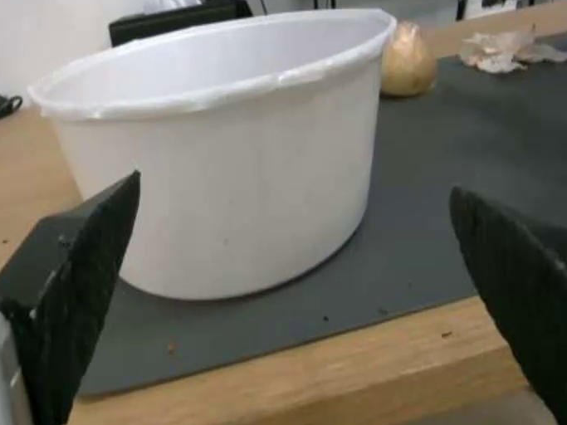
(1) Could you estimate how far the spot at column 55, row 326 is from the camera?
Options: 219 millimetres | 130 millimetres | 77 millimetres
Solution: 77 millimetres
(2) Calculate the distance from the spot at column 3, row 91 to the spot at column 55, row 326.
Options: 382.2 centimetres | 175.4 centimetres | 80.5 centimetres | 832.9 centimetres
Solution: 80.5 centimetres
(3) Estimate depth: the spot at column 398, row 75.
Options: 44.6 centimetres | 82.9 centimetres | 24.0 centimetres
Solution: 44.6 centimetres
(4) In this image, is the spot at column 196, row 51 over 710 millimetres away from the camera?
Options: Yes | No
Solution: No
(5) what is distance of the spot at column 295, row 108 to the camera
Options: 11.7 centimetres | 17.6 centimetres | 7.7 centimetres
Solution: 17.6 centimetres
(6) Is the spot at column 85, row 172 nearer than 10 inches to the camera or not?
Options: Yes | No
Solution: Yes
